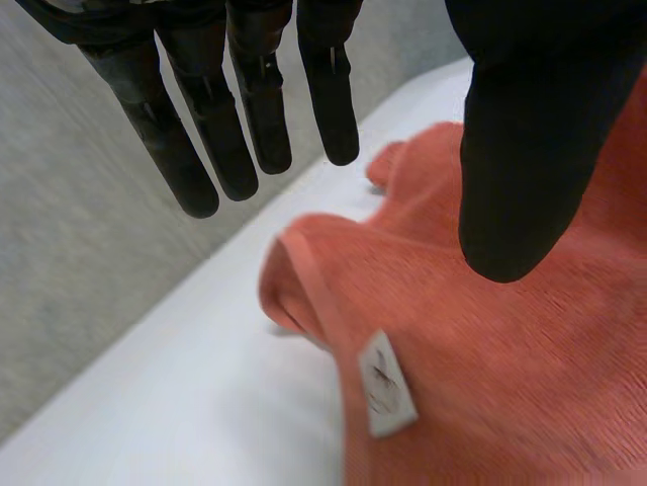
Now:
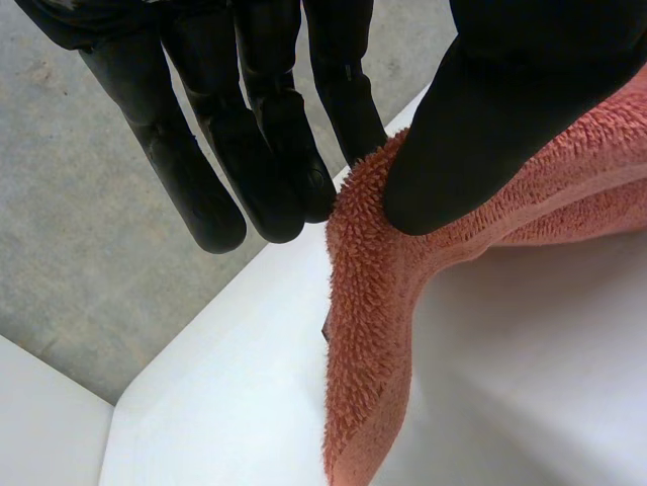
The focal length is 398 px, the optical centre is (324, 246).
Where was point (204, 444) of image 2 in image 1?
out of view
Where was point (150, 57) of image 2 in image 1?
on the gripper
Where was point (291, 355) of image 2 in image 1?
out of view
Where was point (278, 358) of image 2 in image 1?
out of view
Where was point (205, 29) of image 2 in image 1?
on the gripper
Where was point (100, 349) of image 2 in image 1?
out of view
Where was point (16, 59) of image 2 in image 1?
out of view
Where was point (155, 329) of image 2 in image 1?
out of view
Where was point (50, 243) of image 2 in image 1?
out of view
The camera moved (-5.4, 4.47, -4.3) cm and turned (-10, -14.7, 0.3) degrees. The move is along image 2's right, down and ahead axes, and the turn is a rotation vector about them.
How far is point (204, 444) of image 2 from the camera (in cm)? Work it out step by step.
Same point in image 1: out of view, so can't triangulate
Estimated depth ≈ 38.6 cm
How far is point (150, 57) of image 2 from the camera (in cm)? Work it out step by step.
Same point in image 1: it moves with the camera, so can't triangulate
Estimated depth ≈ 10.4 cm
